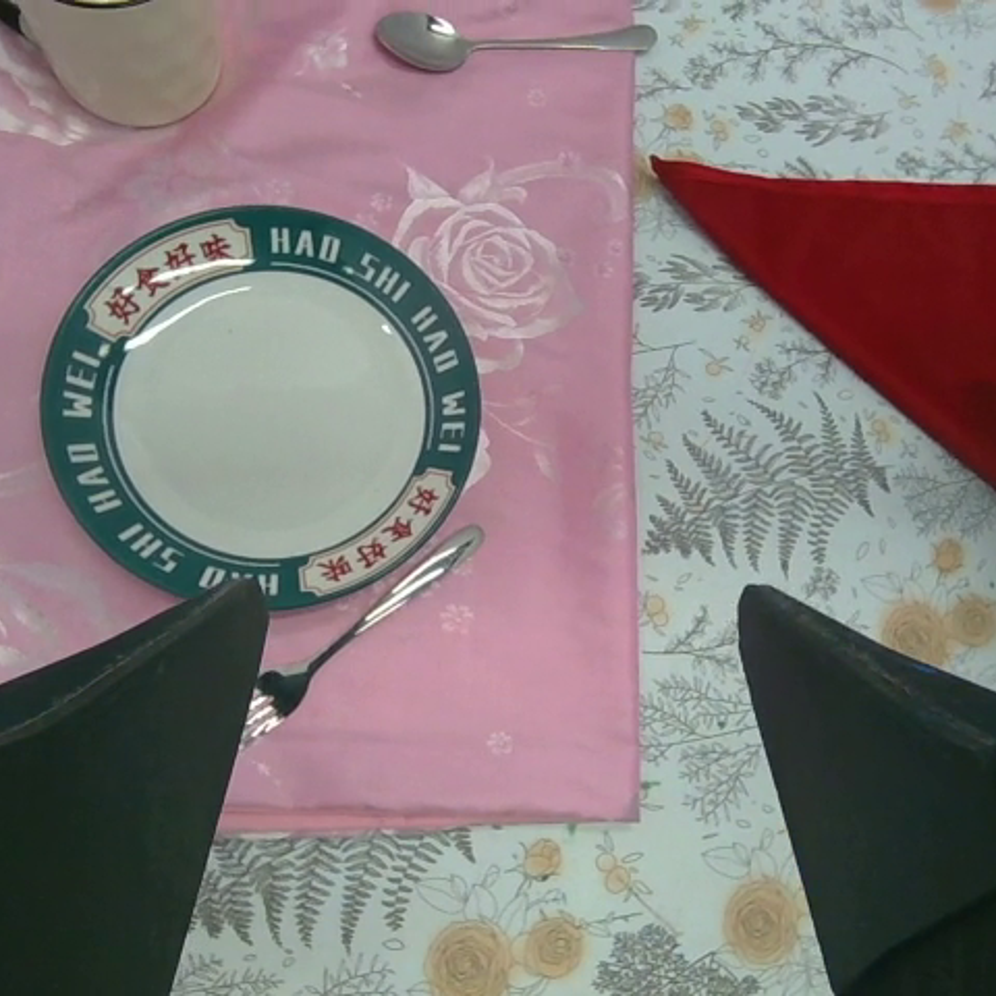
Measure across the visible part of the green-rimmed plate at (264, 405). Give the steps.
True size: about 19.9 cm
Edge pixels: (44, 373), (477, 439)
Size in the image = sqrt((477 - 44)^2 + (439 - 373)^2) = 438 px
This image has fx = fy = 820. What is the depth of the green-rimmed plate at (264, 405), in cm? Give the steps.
Depth = focal length * true size / size in the image = 820 * 19.9 / 438 = 37.3 cm
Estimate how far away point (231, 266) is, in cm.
40.4
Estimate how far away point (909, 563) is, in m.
0.459
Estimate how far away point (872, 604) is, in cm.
44.9
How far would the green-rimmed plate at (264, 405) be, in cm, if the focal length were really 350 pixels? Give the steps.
Depth = focal length * true size / size in the image = 350 * 19.9 / 438 = 15.9 cm
